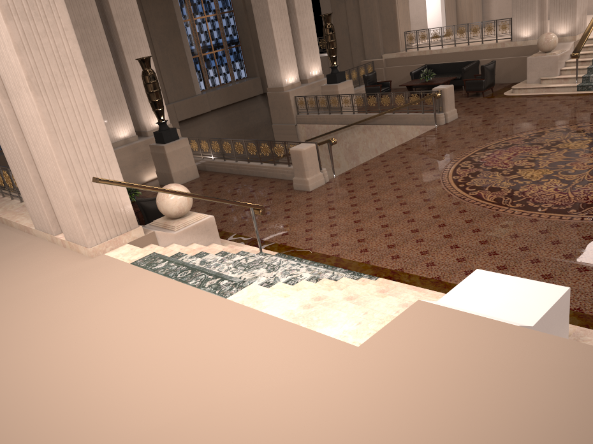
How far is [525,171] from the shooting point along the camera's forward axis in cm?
971

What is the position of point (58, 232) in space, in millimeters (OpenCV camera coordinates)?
(-3172, 139, 7504)

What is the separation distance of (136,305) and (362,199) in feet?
17.9

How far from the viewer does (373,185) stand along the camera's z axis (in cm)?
1049

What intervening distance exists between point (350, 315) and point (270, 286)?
1269mm

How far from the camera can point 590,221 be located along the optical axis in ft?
24.5

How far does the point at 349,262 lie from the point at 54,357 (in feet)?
13.4

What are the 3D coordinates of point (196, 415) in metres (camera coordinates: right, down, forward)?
(-0.66, 1.27, 3.58)

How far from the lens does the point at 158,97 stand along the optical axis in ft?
41.9

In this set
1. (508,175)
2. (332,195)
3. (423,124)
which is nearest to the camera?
(508,175)

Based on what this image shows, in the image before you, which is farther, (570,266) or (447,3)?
(447,3)

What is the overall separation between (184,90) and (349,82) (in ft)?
27.2

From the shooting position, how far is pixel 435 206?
8.94 metres

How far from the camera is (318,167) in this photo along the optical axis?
11.0 metres

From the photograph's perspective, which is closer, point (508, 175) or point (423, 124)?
point (508, 175)

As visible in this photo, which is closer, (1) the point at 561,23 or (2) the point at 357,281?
(2) the point at 357,281

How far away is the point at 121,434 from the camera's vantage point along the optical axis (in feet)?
11.6

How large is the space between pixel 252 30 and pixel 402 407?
23.0m

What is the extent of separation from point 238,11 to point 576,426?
2382 cm

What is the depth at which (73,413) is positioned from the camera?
384 cm

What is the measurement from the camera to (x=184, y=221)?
779 centimetres

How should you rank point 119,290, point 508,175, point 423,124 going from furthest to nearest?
point 423,124 → point 508,175 → point 119,290

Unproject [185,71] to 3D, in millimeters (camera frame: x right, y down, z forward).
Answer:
(-4285, -5778, 22486)
